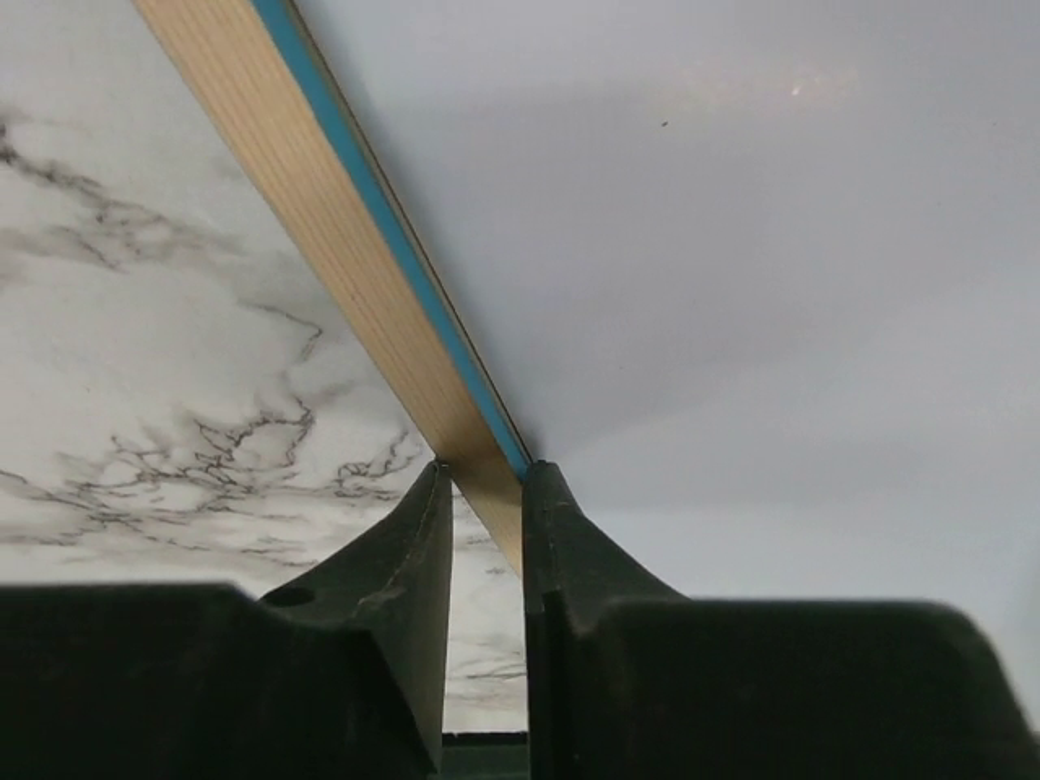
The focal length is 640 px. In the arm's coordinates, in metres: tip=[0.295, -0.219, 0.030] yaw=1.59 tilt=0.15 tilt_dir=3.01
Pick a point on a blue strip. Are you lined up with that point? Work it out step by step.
Blue strip: at (283, 31)
Going straight down, the gripper lands at: (497, 459)
Offset right in the image ≈ -0.028 m
Offset up in the image ≈ 0.093 m
Image right, in the arm's axes = (cos(yaw), sin(yaw)) = (cos(1.59), sin(1.59)) = (-0.019, 1.000)
Image up, in the arm's axes = (-sin(yaw), cos(yaw)) = (-1.000, -0.019)
Move = offset right × image right + offset up × image up = -0.028 × (-0.019, 1.000) + 0.093 × (-1.000, -0.019) = (-0.092, -0.030) m
Goal = tip + move = (0.295, -0.219) + (-0.092, -0.030) = (0.203, -0.249) m
Length of the move = √((-0.092)² + (-0.030)²) = 0.097 m
Lined up (within 0.02 m)? 0.097 ≥ 0.02, so no
